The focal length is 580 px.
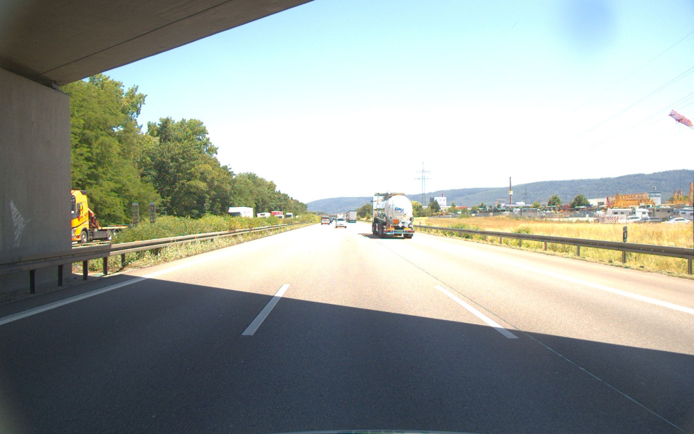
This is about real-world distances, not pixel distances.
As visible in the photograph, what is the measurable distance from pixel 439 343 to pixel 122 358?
3.65 m

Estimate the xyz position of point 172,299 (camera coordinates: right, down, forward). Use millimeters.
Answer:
(-3317, 1504, 10754)

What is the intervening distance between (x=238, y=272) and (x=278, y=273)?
112cm

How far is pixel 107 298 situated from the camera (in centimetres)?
1076

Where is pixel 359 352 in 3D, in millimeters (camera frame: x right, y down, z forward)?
(77, 1512, 6686)

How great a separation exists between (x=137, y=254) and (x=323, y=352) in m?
14.0

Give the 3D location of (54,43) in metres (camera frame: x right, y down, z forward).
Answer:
(-6.01, -3.26, 11.75)

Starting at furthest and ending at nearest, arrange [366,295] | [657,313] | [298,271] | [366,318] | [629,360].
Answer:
[298,271] > [366,295] > [657,313] > [366,318] > [629,360]

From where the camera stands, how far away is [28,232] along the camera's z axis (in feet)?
43.7

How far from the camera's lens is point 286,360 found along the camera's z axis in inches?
245

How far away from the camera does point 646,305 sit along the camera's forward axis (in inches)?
418

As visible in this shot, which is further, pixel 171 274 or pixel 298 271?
pixel 298 271

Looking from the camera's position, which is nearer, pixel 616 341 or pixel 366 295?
pixel 616 341

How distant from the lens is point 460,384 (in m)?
5.45

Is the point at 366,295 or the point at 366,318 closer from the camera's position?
the point at 366,318

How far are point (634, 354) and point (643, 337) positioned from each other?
1.14 m

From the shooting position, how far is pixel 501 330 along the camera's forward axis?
314 inches

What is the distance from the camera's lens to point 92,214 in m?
44.5

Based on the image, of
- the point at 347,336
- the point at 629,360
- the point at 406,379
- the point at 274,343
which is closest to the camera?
the point at 406,379

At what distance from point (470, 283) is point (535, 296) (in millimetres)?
2479

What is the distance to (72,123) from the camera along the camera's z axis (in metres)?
15.6

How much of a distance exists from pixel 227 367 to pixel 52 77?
11725 millimetres

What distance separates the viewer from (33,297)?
10.7m
